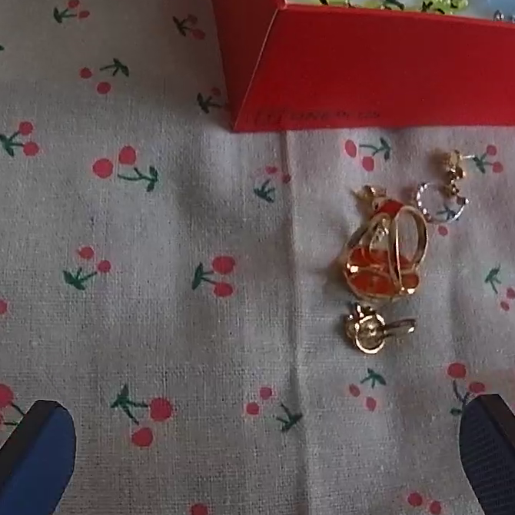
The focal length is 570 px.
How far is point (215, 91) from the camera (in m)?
0.173
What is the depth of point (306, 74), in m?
0.146
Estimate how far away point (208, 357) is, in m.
0.147
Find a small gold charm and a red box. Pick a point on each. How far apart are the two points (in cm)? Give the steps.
Small gold charm: pixel (375, 264), depth ≈ 16.5 cm
Red box: pixel (298, 64), depth ≈ 14.2 cm
Offset across the image ≈ 5.8 cm
Depth offset = 16.5 - 14.2 = 2.3 cm
Distance = sqrt(offset across the image^2 + depth offset^2) = sqrt(5.8^2 + 2.3^2) = 6.2 cm
